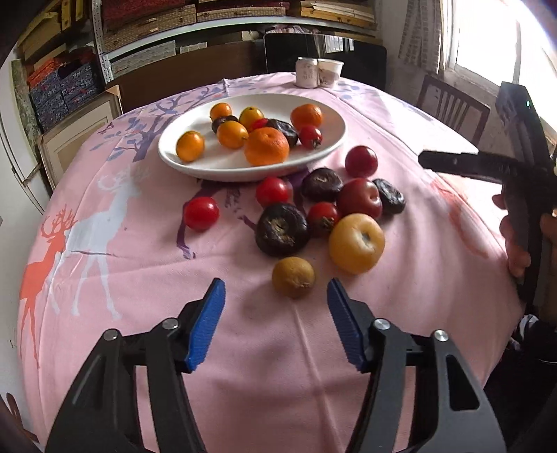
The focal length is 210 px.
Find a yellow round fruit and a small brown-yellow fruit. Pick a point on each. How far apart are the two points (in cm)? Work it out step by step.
Yellow round fruit: pixel (190, 145), depth ≈ 22.6 cm
Small brown-yellow fruit: pixel (292, 274), depth ≈ 13.2 cm
Gap across the image ≈ 17.0 cm
Depth gap = 22.6 - 13.2 = 9.4 cm
Total distance = √(gap across the image² + depth gap²) = √(17.0² + 9.4²) = 19.4 cm
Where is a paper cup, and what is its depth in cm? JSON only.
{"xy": [329, 68], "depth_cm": 45.3}
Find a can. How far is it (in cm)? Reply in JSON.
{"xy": [306, 66], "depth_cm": 44.8}
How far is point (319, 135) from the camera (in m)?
0.239
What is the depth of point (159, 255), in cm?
16.8
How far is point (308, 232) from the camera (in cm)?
16.1
